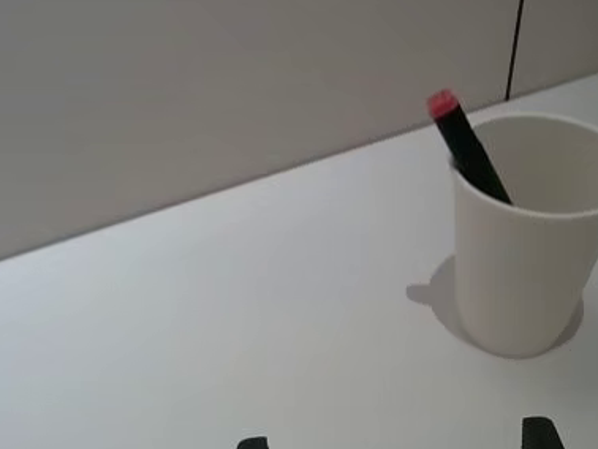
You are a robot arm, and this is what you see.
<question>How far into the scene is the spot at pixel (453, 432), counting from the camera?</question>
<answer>approximately 297 millimetres</answer>
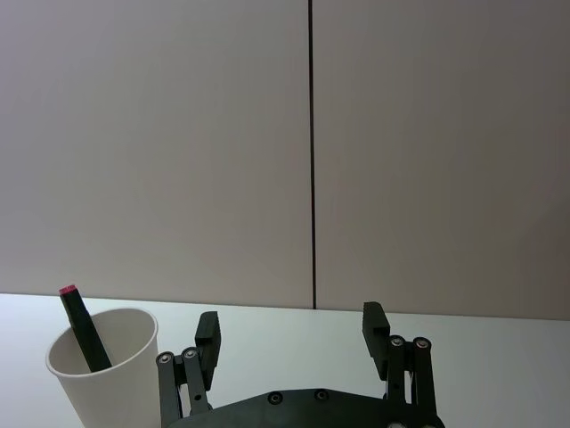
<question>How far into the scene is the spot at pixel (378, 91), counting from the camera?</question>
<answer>approximately 374 millimetres</answer>
